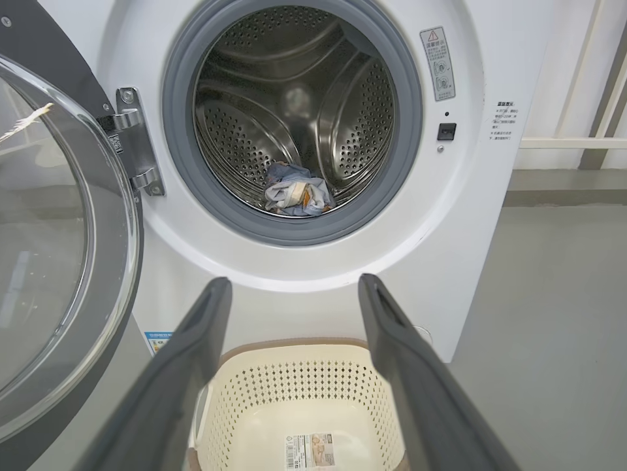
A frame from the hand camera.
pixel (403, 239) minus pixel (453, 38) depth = 133mm.
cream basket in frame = Yes.
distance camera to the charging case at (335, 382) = Not in view.
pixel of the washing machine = (474, 215)
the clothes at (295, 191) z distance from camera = 514mm.
